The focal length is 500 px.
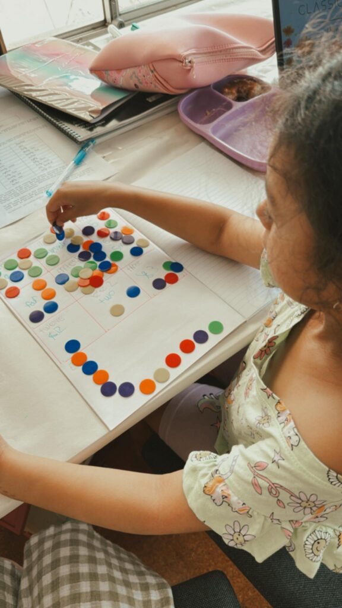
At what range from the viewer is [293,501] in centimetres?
51

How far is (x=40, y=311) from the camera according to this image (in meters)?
0.65

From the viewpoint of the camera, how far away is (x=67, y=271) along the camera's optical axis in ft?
2.28

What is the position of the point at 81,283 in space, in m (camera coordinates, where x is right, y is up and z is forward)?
(-0.12, 0.03, 0.68)

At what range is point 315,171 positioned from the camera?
385mm

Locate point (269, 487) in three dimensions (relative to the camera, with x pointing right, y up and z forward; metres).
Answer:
(0.10, -0.18, 0.50)

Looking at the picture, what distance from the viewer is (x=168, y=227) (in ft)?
2.43

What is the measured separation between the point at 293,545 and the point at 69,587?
28 cm

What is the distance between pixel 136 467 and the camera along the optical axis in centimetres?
114

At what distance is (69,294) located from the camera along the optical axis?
2.19ft

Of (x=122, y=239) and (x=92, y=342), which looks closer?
(x=92, y=342)

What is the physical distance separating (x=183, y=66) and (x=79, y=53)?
0.27 metres

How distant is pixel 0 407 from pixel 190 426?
325mm

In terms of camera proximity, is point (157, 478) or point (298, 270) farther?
point (157, 478)

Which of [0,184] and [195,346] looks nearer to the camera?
[195,346]

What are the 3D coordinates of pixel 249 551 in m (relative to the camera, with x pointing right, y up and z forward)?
(0.09, -0.27, 0.55)

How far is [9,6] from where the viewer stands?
120 cm

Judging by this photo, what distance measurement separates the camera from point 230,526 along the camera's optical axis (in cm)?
53

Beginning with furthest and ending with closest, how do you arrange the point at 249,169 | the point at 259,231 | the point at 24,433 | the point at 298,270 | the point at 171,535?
1. the point at 171,535
2. the point at 249,169
3. the point at 259,231
4. the point at 24,433
5. the point at 298,270

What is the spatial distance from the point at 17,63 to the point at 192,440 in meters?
0.78

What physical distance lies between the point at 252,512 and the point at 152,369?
0.63 ft

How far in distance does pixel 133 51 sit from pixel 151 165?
211 millimetres

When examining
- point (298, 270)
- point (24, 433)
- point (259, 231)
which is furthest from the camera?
point (259, 231)
